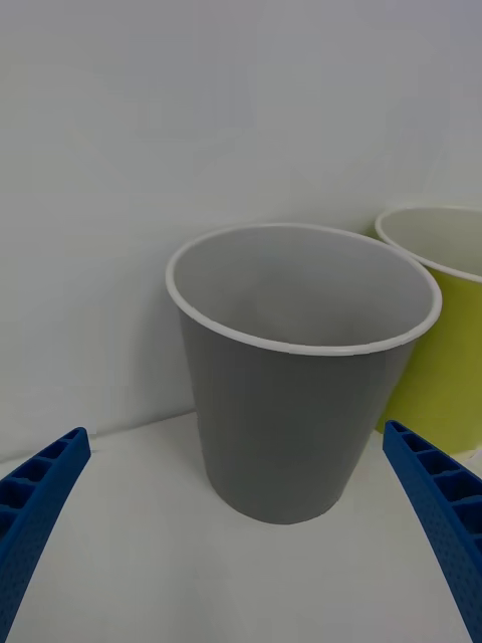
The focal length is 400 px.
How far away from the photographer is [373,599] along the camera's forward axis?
324mm

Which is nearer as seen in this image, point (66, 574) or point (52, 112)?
point (52, 112)

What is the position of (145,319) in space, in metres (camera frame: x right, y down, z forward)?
(-0.095, -0.004, 0.397)

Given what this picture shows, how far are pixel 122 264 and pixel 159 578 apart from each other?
27.4cm

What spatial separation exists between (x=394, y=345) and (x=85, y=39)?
0.951 feet

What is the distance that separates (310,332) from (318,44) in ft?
0.87

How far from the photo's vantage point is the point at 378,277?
0.36 m

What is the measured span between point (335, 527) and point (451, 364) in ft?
0.62

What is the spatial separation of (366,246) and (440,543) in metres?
0.30

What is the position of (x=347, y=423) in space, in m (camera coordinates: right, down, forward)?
(0.080, 0.073, 0.289)

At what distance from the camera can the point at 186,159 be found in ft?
1.10

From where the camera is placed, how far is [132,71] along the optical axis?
0.29 metres

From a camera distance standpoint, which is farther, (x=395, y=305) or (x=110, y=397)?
(x=110, y=397)

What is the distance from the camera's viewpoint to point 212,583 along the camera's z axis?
33.1 centimetres

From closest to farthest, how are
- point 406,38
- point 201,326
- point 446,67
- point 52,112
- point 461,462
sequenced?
point 201,326, point 52,112, point 406,38, point 446,67, point 461,462

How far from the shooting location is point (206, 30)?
29.7 centimetres

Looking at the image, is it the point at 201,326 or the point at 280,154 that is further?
the point at 280,154

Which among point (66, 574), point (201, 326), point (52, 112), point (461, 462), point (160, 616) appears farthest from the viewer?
point (461, 462)

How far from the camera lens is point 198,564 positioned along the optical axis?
0.34 metres

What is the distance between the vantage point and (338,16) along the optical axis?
0.33m

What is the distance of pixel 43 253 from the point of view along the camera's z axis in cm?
32.7

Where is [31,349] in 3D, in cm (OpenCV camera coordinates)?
(-19.5, 2.4, 36.8)

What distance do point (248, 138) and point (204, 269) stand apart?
122mm
